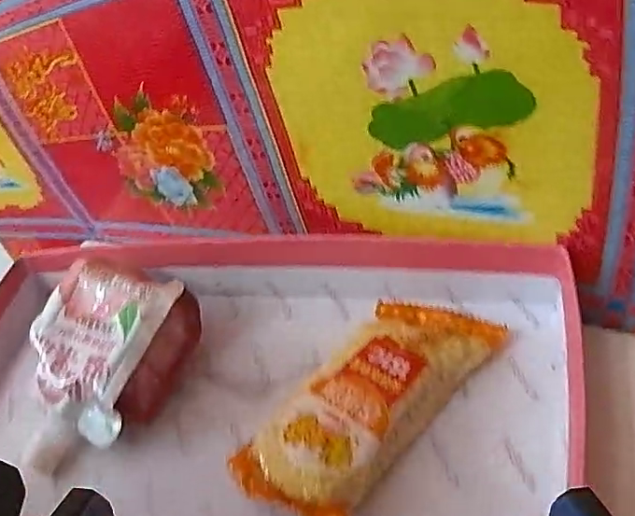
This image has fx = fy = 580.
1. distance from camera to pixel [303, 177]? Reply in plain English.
Pixel [303, 177] sits about 210 millimeters away.
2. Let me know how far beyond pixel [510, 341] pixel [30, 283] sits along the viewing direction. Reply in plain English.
75 millimeters farther.
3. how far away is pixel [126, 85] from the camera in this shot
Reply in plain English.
Depth: 209 millimeters.
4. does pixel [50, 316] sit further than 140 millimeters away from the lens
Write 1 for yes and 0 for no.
1
